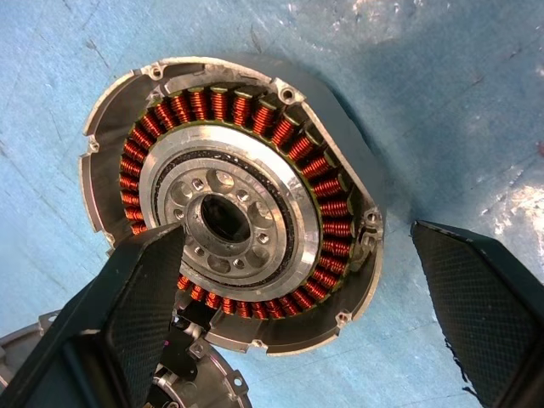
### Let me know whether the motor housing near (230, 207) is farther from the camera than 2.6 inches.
Yep

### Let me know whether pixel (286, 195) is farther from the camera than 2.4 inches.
Yep

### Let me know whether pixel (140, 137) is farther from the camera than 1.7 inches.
Yep

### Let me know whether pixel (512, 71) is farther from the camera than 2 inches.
Yep

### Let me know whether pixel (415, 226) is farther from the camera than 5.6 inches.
Nope

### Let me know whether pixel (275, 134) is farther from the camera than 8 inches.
Nope

